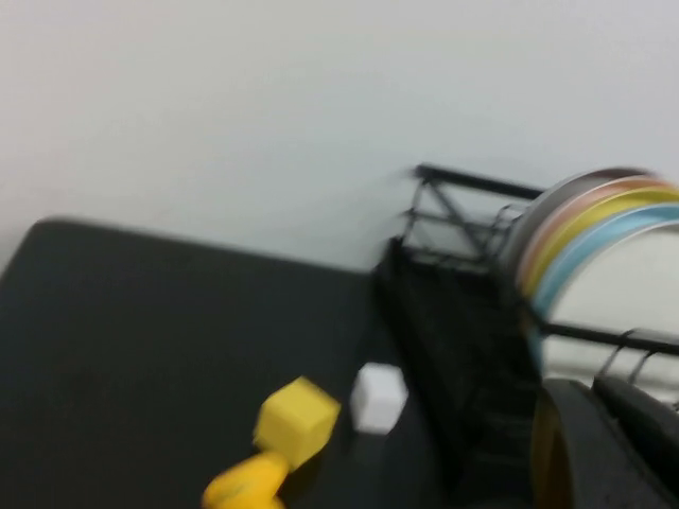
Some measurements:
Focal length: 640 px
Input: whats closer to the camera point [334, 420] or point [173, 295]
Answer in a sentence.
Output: That's point [334, 420].
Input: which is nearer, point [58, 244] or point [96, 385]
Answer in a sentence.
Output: That would be point [96, 385].
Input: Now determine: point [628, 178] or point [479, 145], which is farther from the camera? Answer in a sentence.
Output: Point [479, 145] is deeper.
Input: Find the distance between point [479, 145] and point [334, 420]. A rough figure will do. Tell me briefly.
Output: Approximately 35 cm.
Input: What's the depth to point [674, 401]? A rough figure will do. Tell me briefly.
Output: Maybe 57 cm.
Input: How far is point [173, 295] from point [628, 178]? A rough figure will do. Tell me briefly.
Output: Best guess: 40 cm.
